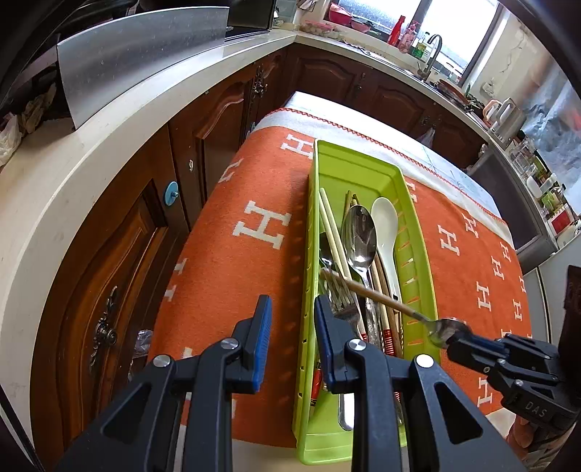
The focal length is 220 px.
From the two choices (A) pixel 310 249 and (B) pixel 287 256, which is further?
(B) pixel 287 256

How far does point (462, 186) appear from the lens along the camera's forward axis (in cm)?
41.5

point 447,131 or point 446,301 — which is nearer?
point 446,301

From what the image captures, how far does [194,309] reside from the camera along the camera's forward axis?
16.0cm

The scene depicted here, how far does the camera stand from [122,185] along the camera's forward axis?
0.566 ft

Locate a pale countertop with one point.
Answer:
(44, 188)

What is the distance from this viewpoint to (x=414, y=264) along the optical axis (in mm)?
195

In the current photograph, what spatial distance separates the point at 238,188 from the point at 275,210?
4.8 centimetres

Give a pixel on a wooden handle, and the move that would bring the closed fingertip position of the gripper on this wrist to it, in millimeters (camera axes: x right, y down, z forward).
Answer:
(370, 294), offset (71, 7, 50)

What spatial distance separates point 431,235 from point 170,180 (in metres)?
0.38

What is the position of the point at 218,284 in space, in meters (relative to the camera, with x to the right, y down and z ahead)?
(-0.058, 0.032, 0.175)

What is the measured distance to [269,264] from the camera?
0.19 meters

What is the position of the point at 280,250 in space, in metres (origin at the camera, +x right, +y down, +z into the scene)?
(-0.008, 0.004, 0.204)

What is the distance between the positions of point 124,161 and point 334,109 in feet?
1.39

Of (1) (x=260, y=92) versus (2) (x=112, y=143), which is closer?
(2) (x=112, y=143)

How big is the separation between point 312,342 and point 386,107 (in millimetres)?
1065

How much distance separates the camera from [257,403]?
135 mm

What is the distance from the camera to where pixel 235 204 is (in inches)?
8.61

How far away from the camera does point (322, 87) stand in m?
0.80

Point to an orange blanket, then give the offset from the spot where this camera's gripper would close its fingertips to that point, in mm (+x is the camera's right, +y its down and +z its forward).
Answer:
(240, 254), offset (-42, -27, 62)
